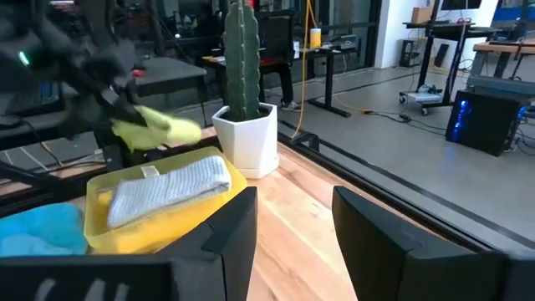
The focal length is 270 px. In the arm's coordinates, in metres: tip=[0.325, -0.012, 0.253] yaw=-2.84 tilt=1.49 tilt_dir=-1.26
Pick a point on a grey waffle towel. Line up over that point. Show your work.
Grey waffle towel: pixel (199, 181)
Where the gripper would land: below the picture
Offset right in the picture ≈ -0.152 m
Offset up in the picture ≈ 0.317 m
Picture right, in the arm's axes = (cos(yaw), sin(yaw)) = (cos(-2.84), sin(-2.84)) = (-0.955, -0.297)
Picture up, in the arm's axes = (-sin(yaw), cos(yaw)) = (0.297, -0.955)
Move = offset right × picture right + offset up × picture up = -0.152 × (-0.955, -0.297) + 0.317 × (0.297, -0.955) = (0.239, -0.258) m
New position = tip + move = (0.325, -0.012) + (0.239, -0.258) = (0.564, -0.270) m
Length of the move = √(0.239² + (-0.258)²) = 0.352 m
Lined up before moving (within 0.02 m)? 0.352 ≥ 0.02, so no
